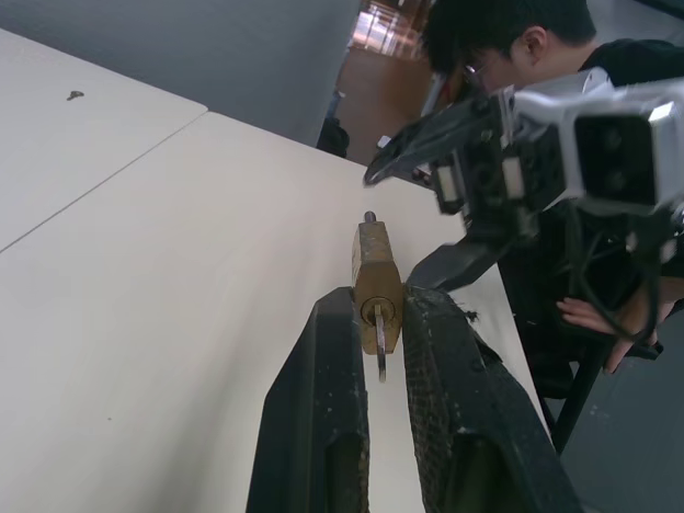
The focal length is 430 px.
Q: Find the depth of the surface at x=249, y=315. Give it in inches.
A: 11.5 inches
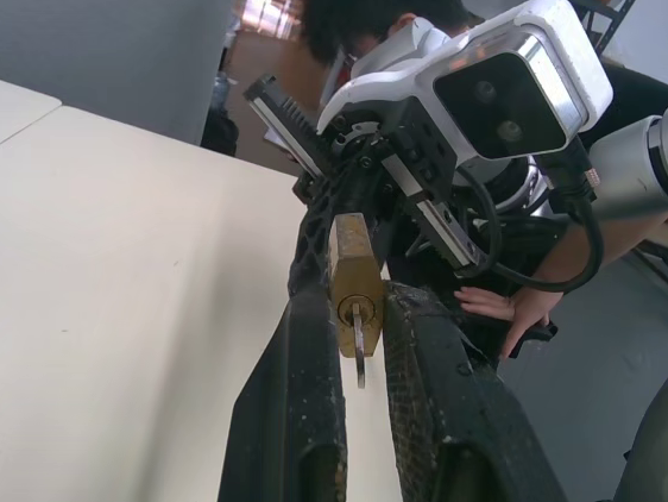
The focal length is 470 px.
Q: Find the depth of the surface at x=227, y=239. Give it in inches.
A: 16.3 inches
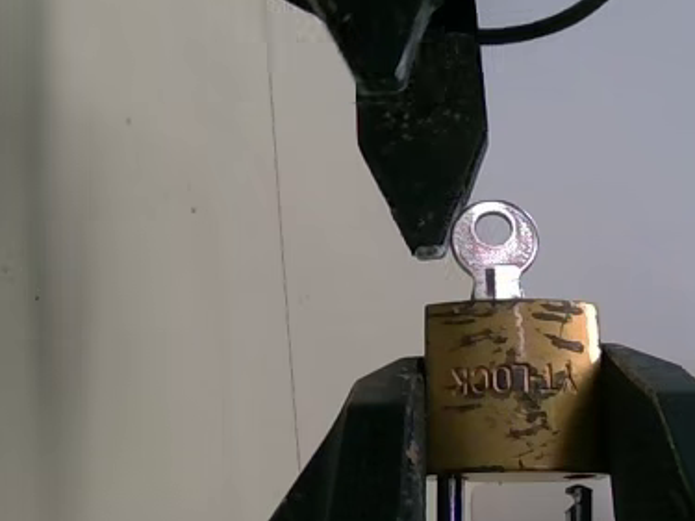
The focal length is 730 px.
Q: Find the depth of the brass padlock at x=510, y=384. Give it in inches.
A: 3.7 inches
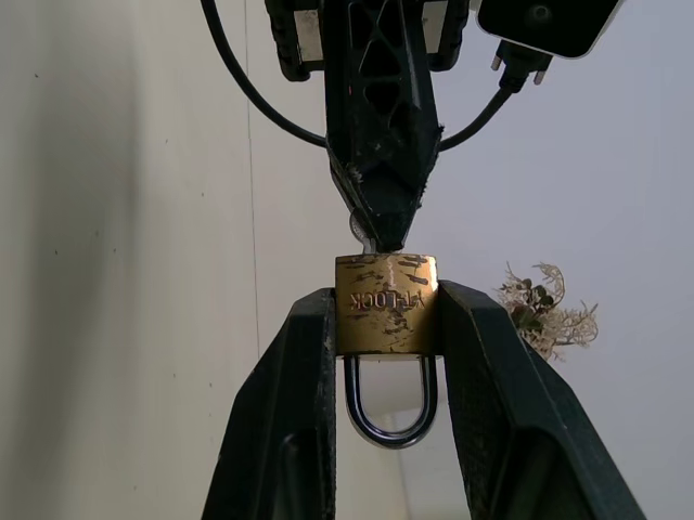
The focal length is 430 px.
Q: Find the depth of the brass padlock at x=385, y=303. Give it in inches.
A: 3.8 inches
